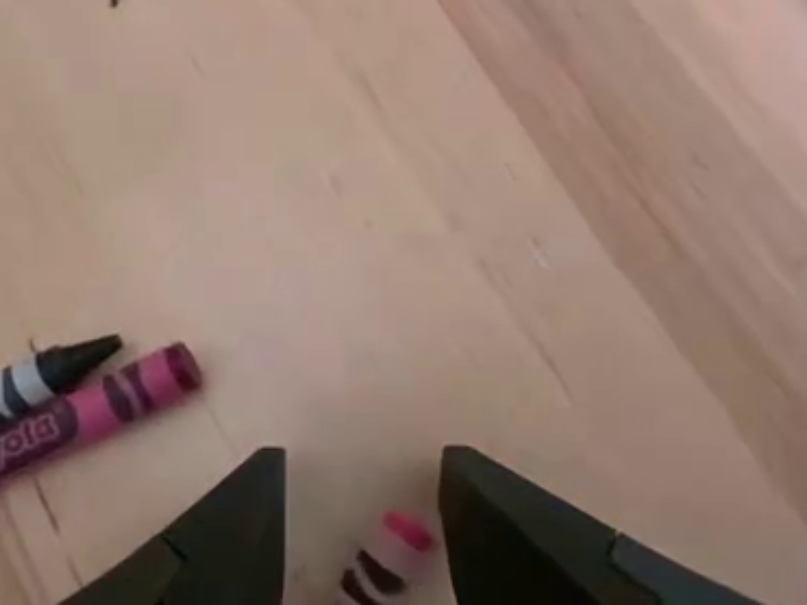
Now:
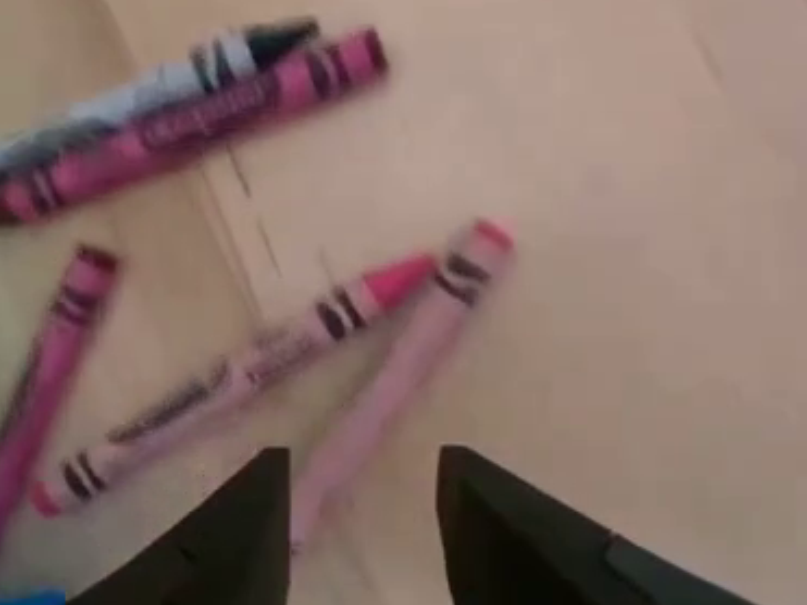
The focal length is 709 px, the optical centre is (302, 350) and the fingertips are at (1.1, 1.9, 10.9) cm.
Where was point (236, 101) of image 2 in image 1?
[28, 436]
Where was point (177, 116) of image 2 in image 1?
out of view
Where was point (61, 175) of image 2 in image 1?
out of view
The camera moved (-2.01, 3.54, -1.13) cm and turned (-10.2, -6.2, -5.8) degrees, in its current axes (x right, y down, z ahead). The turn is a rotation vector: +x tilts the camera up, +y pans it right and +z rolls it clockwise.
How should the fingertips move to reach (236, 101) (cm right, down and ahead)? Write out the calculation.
Match in image 1: (28, 436)
Lens distortion: small
Without the rotation = (28, 436) rotated by (10.2, 6.2, 5.8) degrees = (113, 285)
Disparity in y = 285 - 101 = 184 px
Pixels from centre = 285 - 350 = -65 px
Depth = (focal length * move down - pixels from centre * move ahead) / disparity = (709 * 3.54 - (-65) * (-1.13)) / 184 = (2509.86 - 73.45) / 184 = 2436.41 / 184 = 13.2 cm
Right of the camera = (x - centre x) * depth / focal length = (236 - 302) * 13.2 / 709 = -1.2 cm
Down from the camera = (y - centre y) * depth / focal length = (101 - 350) * 13.2 / 709 = -4.6 cm
Offset = (right, down, depth) - fingertips = (-1.2, -4.6, 13.2) - (1.1, 1.9, 10.9) = (-2.3, -6.5, 2.3) cm
Between the fingers? no
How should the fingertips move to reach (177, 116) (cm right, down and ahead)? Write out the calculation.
Match in image 1: out of view, so can't triangulate
Estimated depth ≈ 13.6 cm
Right of the camera = (x - centre x) * depth / focal length = (177 - 302) * 13.6 / 709 = -2.4 cm
Down from the camera = (y - centre y) * depth / focal length = (116 - 350) * 13.6 / 709 = -4.5 cm
Offset = (right, down, depth) - fingertips = (-2.4, -4.5, 13.6) - (1.1, 1.9, 10.9) = (-3.5, -6.4, 2.7) cm
Between the fingers? no
